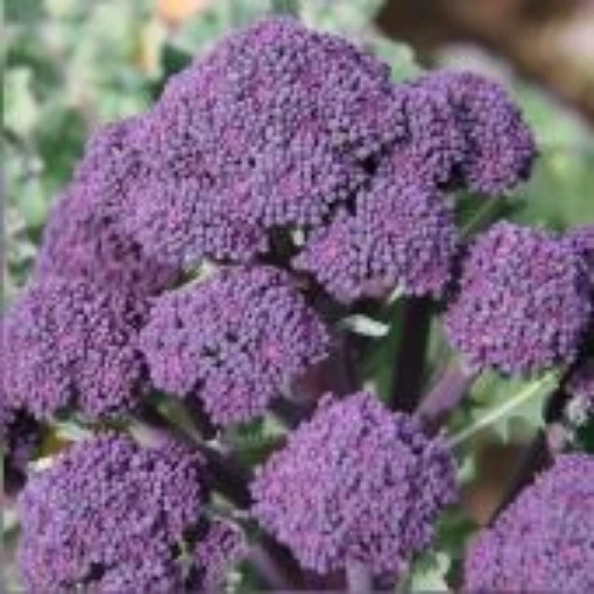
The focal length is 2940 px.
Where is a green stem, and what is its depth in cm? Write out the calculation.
Position in the image: (508, 407)
Opposite edges: (451, 444), (558, 374)
Span in the image = √((558 − 451)² + (444 − 374)²) = 128 px
Actual span ≈ 3.3 cm
Depth = focal length × actual span / span in the image = 2940 × 3.3 / 128 = 75.8 cm
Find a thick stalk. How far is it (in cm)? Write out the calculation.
Position in the image: (535, 453)
Opposite edges: (492, 523), (566, 394)
Span in the image = √((566 − 492)² + (523 − 394)²) = 149 px
Actual span ≈ 3.7 cm
Depth = focal length × actual span / span in the image = 2940 × 3.7 / 149 = 73.0 cm
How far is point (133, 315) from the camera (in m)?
0.703
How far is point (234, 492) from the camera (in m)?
0.714
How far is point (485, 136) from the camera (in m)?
0.721
